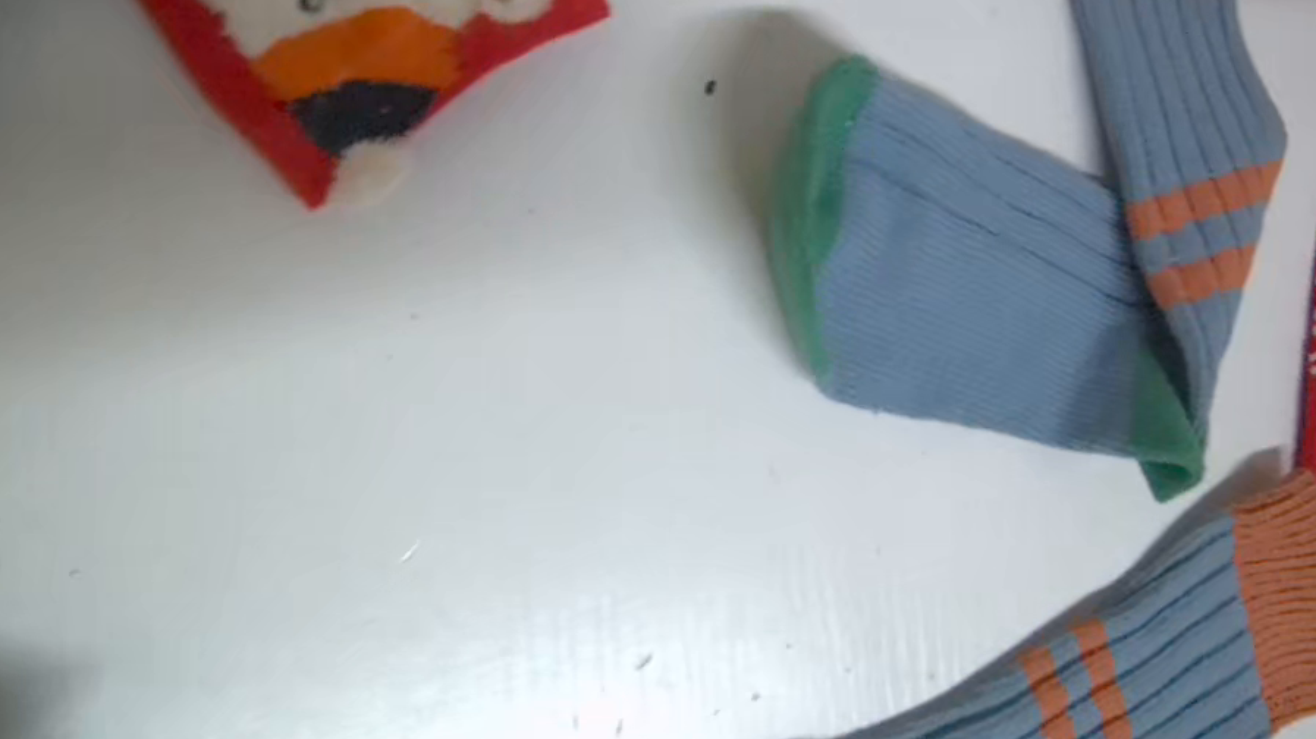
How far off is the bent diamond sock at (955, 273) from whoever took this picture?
10.0in.
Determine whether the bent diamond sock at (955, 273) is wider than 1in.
Yes.
